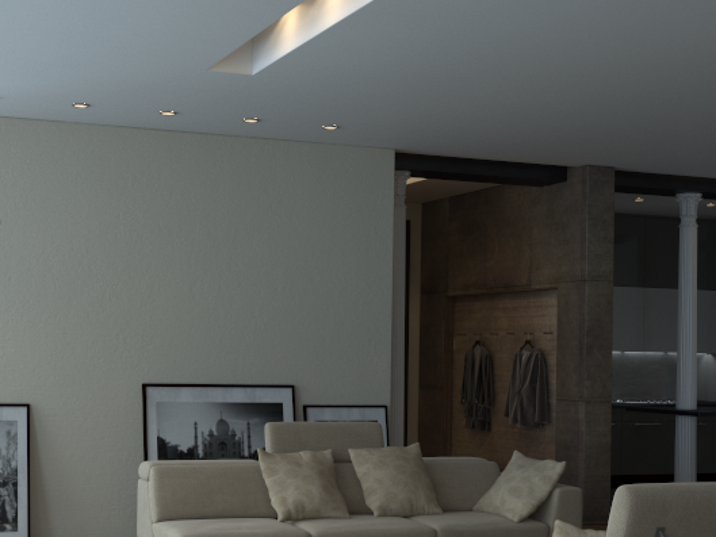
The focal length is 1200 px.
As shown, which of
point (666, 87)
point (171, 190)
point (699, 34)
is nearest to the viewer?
point (699, 34)

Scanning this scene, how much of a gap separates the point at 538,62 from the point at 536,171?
12.1 ft

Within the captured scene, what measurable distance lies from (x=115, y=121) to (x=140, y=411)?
82.3 inches

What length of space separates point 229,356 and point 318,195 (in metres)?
1.43

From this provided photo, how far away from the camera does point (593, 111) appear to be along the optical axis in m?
8.09

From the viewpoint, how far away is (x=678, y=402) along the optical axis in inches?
439

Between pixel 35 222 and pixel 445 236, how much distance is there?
5.17 metres

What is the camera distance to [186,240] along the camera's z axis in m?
8.77

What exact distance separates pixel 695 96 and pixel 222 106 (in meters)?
2.95

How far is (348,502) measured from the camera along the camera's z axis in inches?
290

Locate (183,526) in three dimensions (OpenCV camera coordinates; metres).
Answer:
(-0.98, 1.45, 6.63)

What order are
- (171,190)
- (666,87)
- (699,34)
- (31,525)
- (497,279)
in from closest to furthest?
(699,34) < (666,87) < (31,525) < (171,190) < (497,279)

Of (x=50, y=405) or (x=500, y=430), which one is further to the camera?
(x=500, y=430)

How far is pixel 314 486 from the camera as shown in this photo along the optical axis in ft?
23.4

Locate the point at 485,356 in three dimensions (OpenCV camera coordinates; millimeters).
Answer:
(1215, 851, 11687)

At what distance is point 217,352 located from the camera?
882 cm

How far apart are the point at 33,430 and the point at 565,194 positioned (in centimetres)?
499

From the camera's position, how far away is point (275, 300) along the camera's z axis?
9045 mm

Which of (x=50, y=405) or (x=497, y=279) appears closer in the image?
(x=50, y=405)

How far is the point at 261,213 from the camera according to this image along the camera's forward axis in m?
9.04

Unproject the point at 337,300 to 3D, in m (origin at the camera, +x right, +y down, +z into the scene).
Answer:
(-0.16, 0.25, 9.26)

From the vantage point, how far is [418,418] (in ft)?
41.8
